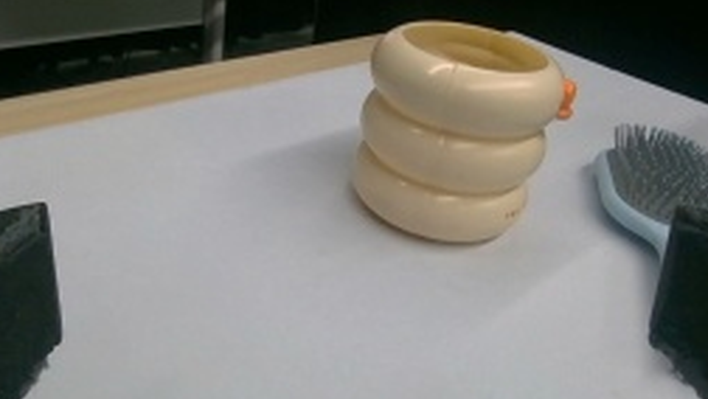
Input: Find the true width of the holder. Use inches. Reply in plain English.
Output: About 3.8 inches.
